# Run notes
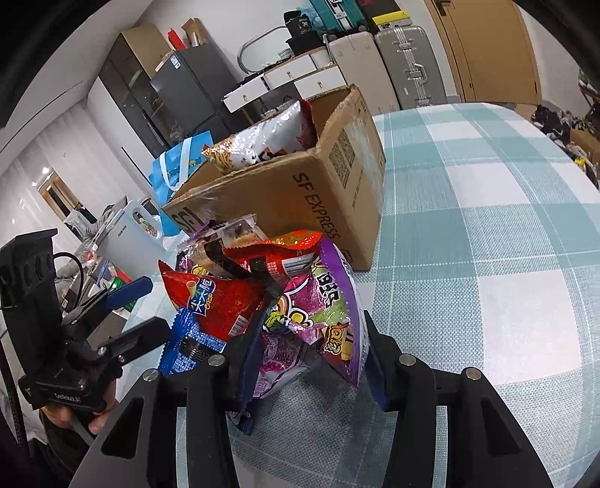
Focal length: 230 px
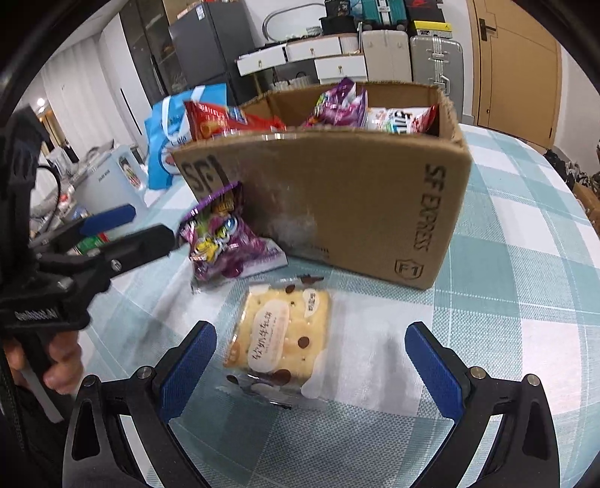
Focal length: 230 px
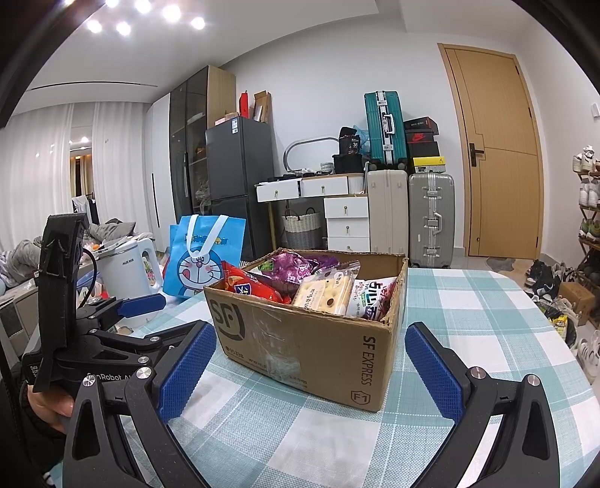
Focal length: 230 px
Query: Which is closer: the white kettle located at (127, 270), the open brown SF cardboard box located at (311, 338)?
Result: The open brown SF cardboard box
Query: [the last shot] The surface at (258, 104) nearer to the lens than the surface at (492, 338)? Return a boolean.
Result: False
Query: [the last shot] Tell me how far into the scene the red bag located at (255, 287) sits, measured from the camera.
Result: 0.253 m
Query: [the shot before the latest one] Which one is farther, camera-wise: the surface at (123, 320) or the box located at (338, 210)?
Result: The surface at (123, 320)
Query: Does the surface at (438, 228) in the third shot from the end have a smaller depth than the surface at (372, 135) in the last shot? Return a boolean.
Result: True
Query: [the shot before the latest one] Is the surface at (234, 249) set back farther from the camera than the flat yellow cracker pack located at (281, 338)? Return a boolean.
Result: True
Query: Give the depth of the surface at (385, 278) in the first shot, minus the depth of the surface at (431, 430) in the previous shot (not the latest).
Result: 0.079 m
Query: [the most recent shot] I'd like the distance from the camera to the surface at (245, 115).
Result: 2.268 m
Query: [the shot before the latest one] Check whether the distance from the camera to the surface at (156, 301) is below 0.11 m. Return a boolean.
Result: False
